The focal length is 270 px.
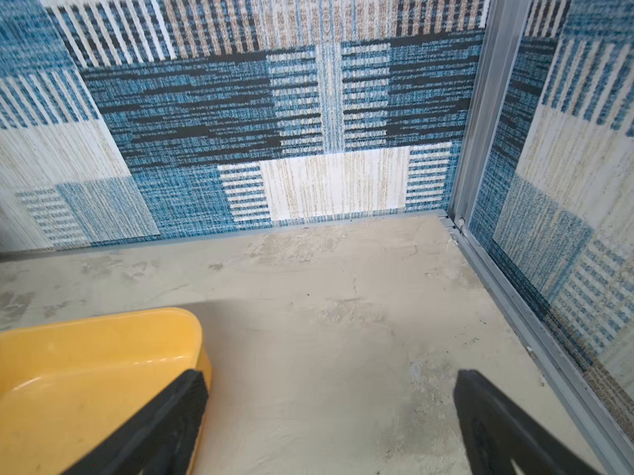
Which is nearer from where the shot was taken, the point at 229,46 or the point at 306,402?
the point at 306,402

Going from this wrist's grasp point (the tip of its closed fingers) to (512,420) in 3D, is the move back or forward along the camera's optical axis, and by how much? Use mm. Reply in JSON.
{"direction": "back", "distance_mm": 28}

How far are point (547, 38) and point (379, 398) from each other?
0.408 meters

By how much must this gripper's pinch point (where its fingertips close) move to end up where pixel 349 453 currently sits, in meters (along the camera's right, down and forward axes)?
(0.023, 0.121, 0.132)

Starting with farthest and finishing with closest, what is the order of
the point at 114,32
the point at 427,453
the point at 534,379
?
the point at 114,32 → the point at 534,379 → the point at 427,453

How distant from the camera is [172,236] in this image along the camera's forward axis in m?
0.525

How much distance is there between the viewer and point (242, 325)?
0.336 meters

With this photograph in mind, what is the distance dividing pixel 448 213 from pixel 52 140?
0.666m

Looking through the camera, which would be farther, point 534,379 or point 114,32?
point 114,32

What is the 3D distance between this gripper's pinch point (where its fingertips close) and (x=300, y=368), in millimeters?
208

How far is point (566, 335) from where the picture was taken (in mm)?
301

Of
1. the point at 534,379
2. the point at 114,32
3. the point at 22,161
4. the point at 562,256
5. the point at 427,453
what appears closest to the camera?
the point at 427,453

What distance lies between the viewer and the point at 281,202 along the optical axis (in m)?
0.494

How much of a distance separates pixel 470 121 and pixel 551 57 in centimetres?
12.8

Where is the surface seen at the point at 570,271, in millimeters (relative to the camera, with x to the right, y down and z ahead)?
(286, 35, 288)

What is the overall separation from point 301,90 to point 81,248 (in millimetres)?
490

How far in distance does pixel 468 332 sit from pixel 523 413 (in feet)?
0.848

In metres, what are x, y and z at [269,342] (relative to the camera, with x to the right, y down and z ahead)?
(-0.054, 0.113, 0.313)

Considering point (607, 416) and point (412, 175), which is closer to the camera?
point (607, 416)

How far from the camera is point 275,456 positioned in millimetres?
232

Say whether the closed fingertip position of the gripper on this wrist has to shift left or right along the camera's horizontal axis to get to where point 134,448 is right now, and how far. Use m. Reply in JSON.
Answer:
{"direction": "left", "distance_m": 0.049}

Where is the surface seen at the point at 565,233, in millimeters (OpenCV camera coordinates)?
(282, -5, 289)

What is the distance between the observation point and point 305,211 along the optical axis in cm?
50.8

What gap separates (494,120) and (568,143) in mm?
133

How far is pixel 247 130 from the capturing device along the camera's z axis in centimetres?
42.4

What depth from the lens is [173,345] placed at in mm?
305

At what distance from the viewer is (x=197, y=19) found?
1.141ft
